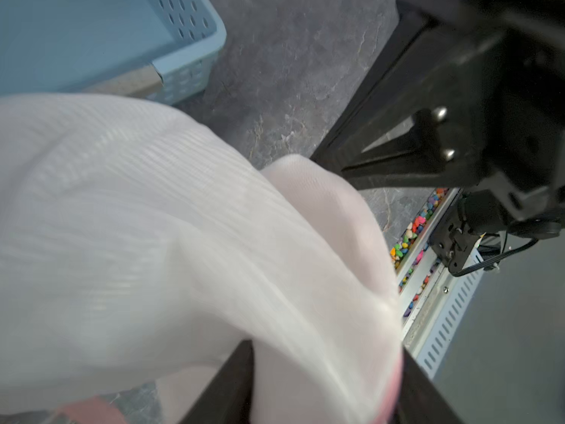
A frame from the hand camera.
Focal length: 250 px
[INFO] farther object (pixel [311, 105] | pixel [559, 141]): pixel [311, 105]
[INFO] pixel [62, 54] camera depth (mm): 250
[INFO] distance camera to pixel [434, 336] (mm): 335
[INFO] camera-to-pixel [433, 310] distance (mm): 342
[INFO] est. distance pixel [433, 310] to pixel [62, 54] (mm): 492
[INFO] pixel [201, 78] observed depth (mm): 244
